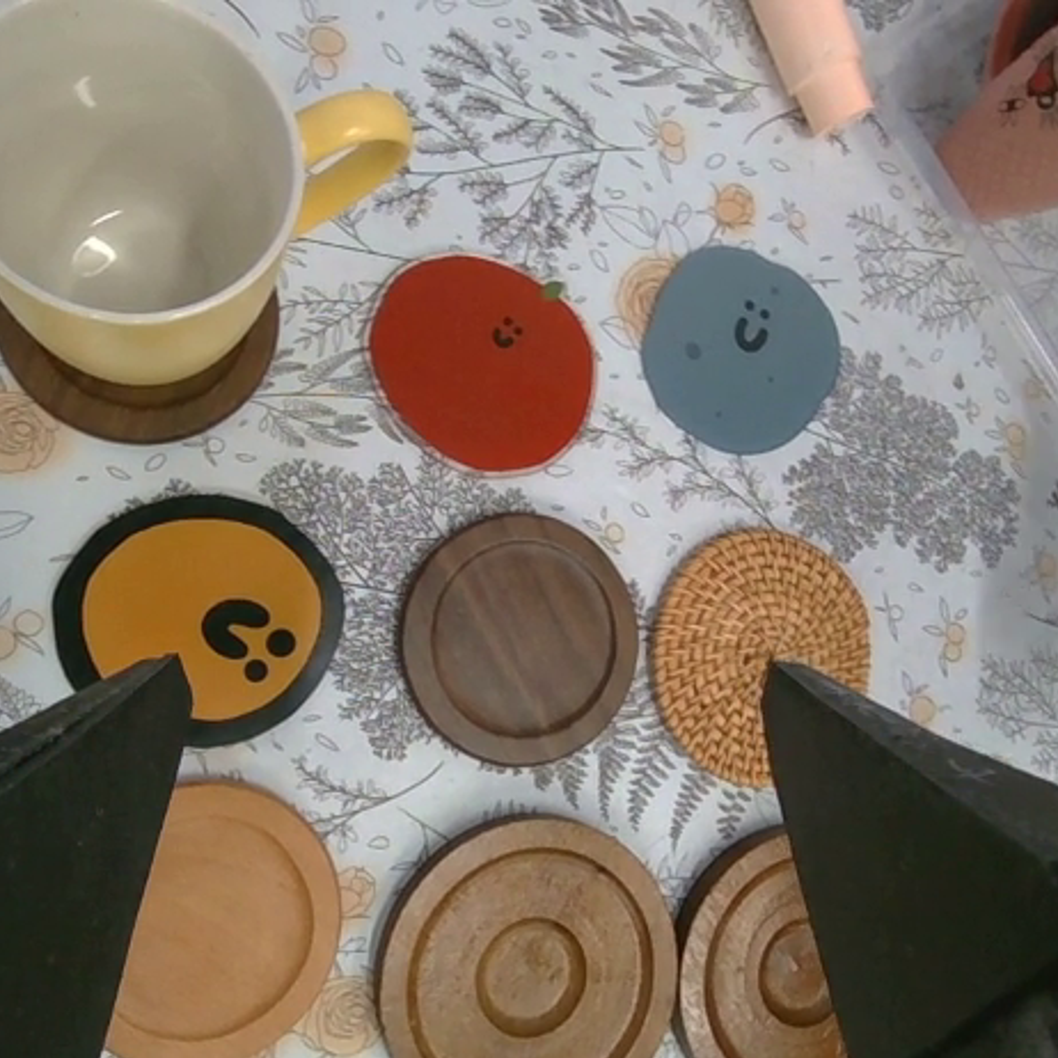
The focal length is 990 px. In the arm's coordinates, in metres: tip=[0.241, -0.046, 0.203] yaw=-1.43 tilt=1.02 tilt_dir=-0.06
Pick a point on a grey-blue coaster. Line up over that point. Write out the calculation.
Grey-blue coaster: pixel (740, 342)
Going straight down, the gripper lands at: (302, 677)
Offset right in the picture ≈ 0.171 m
Offset up in the picture ≈ 0.134 m
Picture right, in the arm's axes = (cos(yaw), sin(yaw)) = (cos(-1.43), sin(-1.43)) = (0.140, -0.990)
Picture up, in the arm's axes = (-sin(yaw), cos(yaw)) = (0.990, 0.140)
Move = offset right · picture right + offset up · picture up = 0.171 · (0.140, -0.990) + 0.134 · (0.990, 0.140) = (0.157, -0.151) m
Target = tip + move = (0.241, -0.046) + (0.157, -0.151) = (0.398, -0.197) m
Distance to move = √(0.157² + (-0.151)²) = 0.218 m
Lined up before moving (within 0.02 m)? 0.218 ≥ 0.02, so no
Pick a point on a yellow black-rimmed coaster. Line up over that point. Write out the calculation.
Yellow black-rimmed coaster: pixel (200, 582)
Going straight down, the gripper lands at: (302, 677)
Offset right in the picture ≈ -0.034 m
Offset up in the picture ≈ 0.031 m
Picture right, in the arm's axes = (cos(yaw), sin(yaw)) = (cos(-1.43), sin(-1.43)) = (0.140, -0.990)
Picture up, in the arm's axes = (-sin(yaw), cos(yaw)) = (0.990, 0.140)
Move = offset right · picture right + offset up · picture up = -0.034 · (0.140, -0.990) + 0.031 · (0.990, 0.140) = (0.026, 0.038) m
Target = tip + move = (0.241, -0.046) + (0.026, 0.038) = (0.267, -0.008) m
Distance to move = √(0.026² + 0.038²) = 0.046 m
Lined up before moving (within 0.02 m)? 0.046 ≥ 0.02, so no
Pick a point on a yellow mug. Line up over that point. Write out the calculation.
Yellow mug: pixel (127, 149)
Going straight down, the gripper lands at: (302, 677)
Offset right in the picture ≈ -0.062 m
Offset up in the picture ≈ 0.155 m
Picture right, in the arm's axes = (cos(yaw), sin(yaw)) = (cos(-1.43), sin(-1.43)) = (0.140, -0.990)
Picture up, in the arm's axes = (-sin(yaw), cos(yaw)) = (0.990, 0.140)
Move = offset right · picture right + offset up · picture up = -0.062 · (0.140, -0.990) + 0.155 · (0.990, 0.140) = (0.145, 0.083) m
Target = tip + move = (0.241, -0.046) + (0.145, 0.083) = (0.386, 0.037) m
Distance to move = √(0.145² + 0.083²) = 0.167 m
Lined up before moving (within 0.02 m)? 0.167 ≥ 0.02, so no
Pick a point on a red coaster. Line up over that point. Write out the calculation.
Red coaster: pixel (484, 356)
Going straight down, the gripper lands at: (302, 677)
Offset right in the picture ≈ 0.062 m
Offset up in the picture ≈ 0.116 m
Picture right, in the arm's axes = (cos(yaw), sin(yaw)) = (cos(-1.43), sin(-1.43)) = (0.140, -0.990)
Picture up, in the arm's axes = (-sin(yaw), cos(yaw)) = (0.990, 0.140)
Move = offset right · picture right + offset up · picture up = 0.062 · (0.140, -0.990) + 0.116 · (0.990, 0.140) = (0.124, -0.045) m
Target = tip + move = (0.241, -0.046) + (0.124, -0.045) = (0.365, -0.091) m
Distance to move = √(0.124² + (-0.045)²) = 0.132 m
Lined up before moving (within 0.02 m)? 0.132 ≥ 0.02, so no
